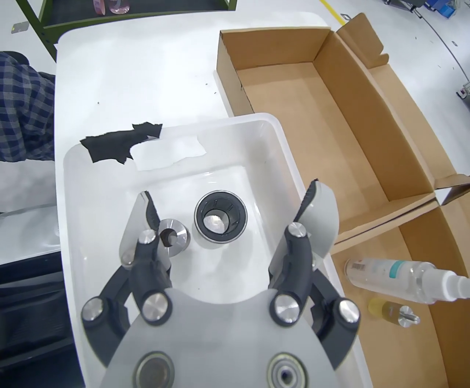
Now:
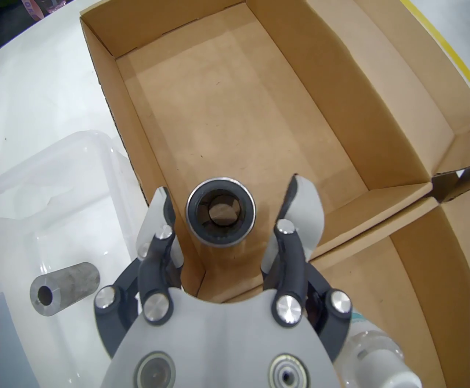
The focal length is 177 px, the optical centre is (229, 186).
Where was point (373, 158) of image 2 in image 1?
[395, 179]
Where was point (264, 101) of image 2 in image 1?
[325, 130]
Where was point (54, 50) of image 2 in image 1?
[158, 45]
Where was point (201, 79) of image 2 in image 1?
[283, 104]
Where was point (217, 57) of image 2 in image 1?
[294, 93]
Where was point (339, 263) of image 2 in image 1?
[371, 248]
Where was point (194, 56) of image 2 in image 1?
[278, 88]
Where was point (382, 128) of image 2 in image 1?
[405, 160]
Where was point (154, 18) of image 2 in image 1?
[258, 54]
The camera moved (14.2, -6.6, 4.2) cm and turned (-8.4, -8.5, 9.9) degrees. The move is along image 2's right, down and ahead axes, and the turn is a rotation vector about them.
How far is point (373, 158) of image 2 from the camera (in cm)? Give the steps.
Same point in image 1: (395, 179)
Lens distortion: too large to triangulate
Estimated depth ≈ 16.6 cm
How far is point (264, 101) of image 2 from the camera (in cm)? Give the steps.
Same point in image 1: (325, 130)
Lens distortion: small
With the camera's turn undone = (325, 130) rotated by (8.4, 8.5, -9.9) degrees = (355, 71)
Shift in x = 355 - 264 = 91 px
Pixels from centre = 355 - 229 = 126 px
Depth = (focal length · move right - pixels from centre · move ahead) / shift = (177 · 14.2 - 126 · 4.2) / 91 = (2513.4 - 529.2) / 91 = 1984.2 / 91 = 21.8 cm
